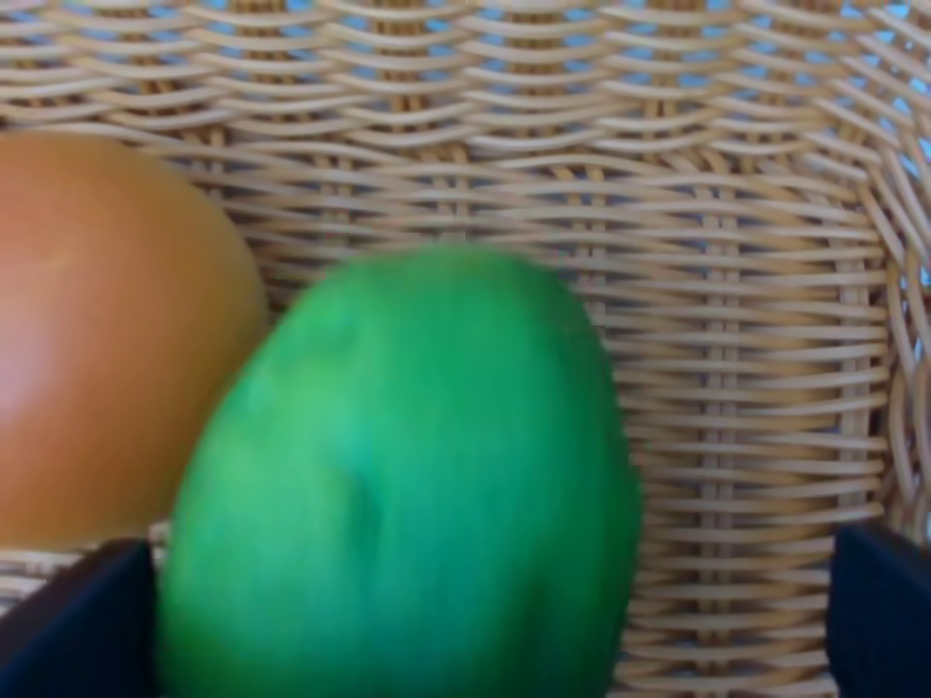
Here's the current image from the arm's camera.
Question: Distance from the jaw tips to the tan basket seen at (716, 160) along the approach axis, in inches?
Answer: 3.0 inches.

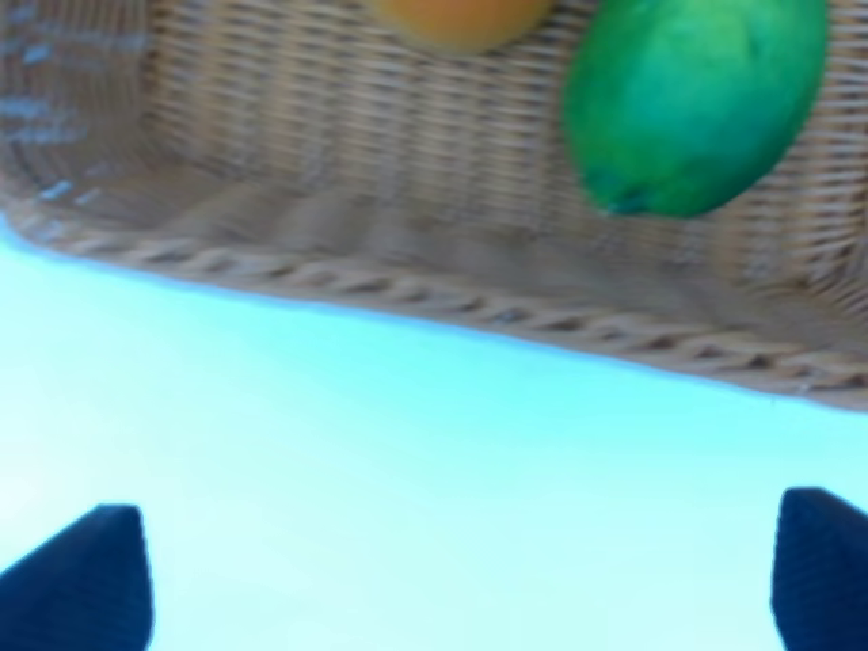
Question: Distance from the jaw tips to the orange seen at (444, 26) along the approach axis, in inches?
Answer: 5.6 inches.

